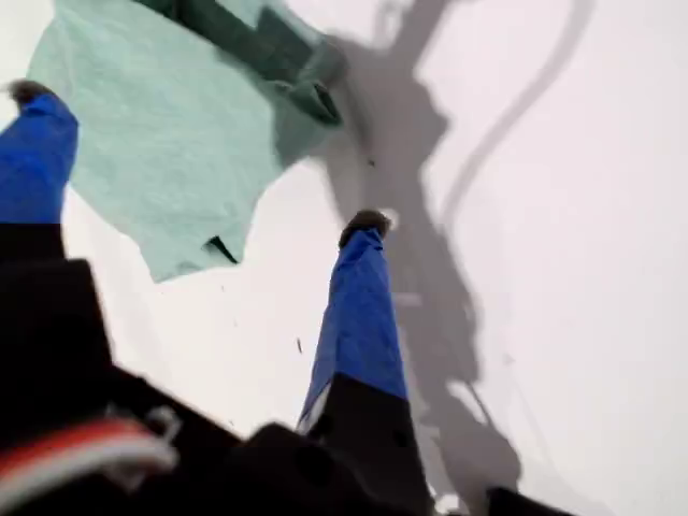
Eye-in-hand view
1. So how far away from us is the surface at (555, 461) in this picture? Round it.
Its depth is about 0.33 meters.
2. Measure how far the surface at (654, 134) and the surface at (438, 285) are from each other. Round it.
Estimated: 0.13 meters.
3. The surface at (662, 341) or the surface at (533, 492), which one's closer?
The surface at (662, 341), it seems.
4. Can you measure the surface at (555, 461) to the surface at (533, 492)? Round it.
~0.03 meters
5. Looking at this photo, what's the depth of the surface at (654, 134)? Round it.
That's 0.25 meters.
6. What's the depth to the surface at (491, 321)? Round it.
Roughly 0.31 meters.
